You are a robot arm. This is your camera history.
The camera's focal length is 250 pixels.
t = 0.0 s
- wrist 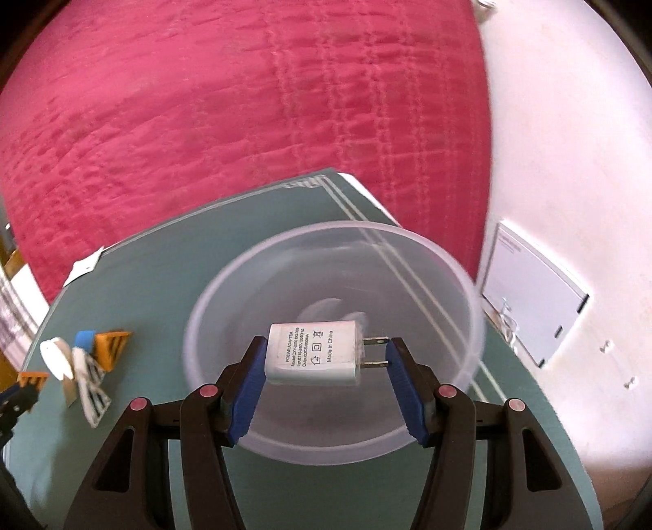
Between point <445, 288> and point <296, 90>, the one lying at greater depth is point <296, 90>.
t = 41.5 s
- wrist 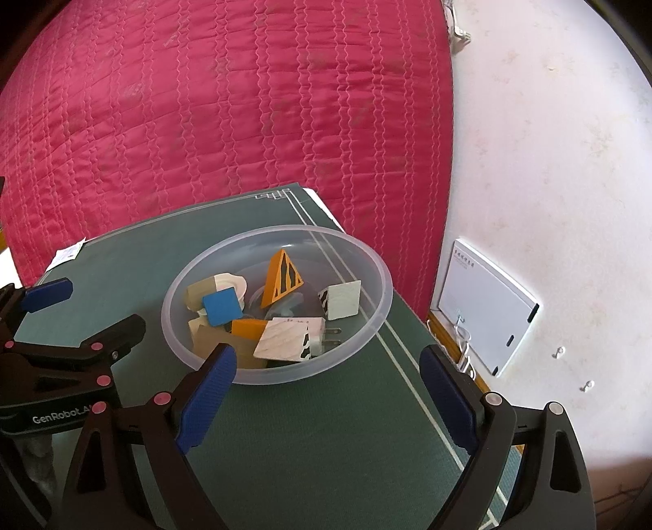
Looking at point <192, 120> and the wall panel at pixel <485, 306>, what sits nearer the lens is point <192, 120>.
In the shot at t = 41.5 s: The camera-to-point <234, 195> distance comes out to 23.0 inches.
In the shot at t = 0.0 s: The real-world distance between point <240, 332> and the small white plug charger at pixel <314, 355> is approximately 4.8 inches.
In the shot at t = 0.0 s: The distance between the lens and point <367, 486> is 4.1 inches.
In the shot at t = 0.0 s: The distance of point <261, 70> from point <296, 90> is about 3.6 inches.
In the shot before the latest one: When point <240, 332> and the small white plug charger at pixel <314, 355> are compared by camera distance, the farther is point <240, 332>.
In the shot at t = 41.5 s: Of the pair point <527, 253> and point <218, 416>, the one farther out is point <527, 253>.
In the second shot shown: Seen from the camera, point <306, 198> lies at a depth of 20.3 inches.
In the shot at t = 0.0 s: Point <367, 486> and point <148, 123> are 27.2 inches apart.
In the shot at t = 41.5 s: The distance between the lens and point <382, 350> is 8.1 inches.
